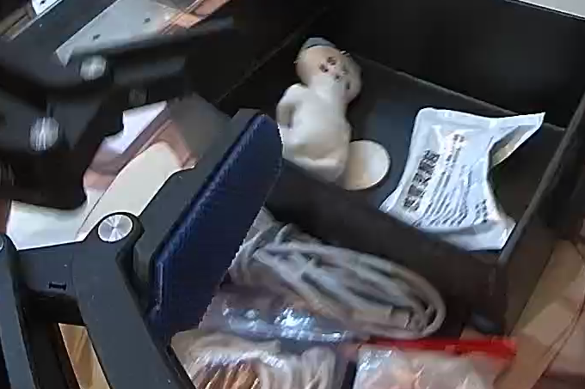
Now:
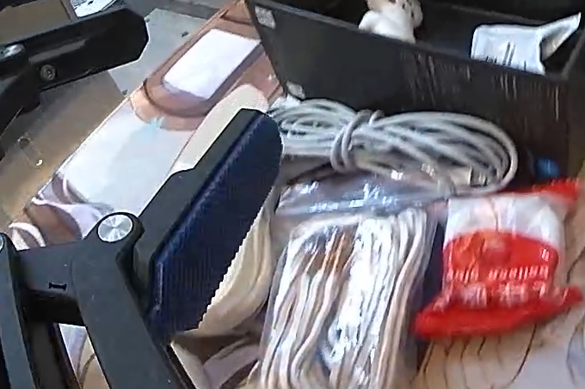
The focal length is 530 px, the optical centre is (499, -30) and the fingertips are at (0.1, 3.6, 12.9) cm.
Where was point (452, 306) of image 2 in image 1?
out of view
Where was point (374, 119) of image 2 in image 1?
[281, 238]
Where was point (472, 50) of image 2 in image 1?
[412, 140]
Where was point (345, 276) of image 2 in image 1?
out of view
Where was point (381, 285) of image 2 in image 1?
out of view
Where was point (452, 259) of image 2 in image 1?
out of view
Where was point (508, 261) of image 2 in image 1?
out of view
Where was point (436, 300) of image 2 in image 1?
out of view
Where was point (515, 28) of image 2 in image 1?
[466, 117]
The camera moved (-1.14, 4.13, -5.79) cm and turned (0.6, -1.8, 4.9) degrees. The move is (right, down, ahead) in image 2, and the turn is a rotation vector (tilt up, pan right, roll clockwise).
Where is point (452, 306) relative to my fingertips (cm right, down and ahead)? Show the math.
Match in image 1: out of view, so can't triangulate
Depth by eye ≈ 15.9 cm
Right of the camera ≈ -1.6 cm
Down from the camera ≈ 11.9 cm
From the fingertips = (right, down, depth) − fingertips = (-1.6, 11.9, 15.9) − (0.1, 3.6, 12.9) = (-1.7, 8.3, 3.0) cm
If I closed now, would that point be between the fingertips? no
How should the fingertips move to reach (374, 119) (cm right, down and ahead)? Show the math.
Match in image 1: (281, 238)
Lens distortion: too large to triangulate
Depth by eye ≈ 22.9 cm
Right of the camera ≈ -5.7 cm
Down from the camera ≈ 6.8 cm
From the fingertips = (right, down, depth) − fingertips = (-5.7, 6.8, 22.9) − (0.1, 3.6, 12.9) = (-5.8, 3.2, 10.0) cm
If I closed now, would that point be between the fingertips? no
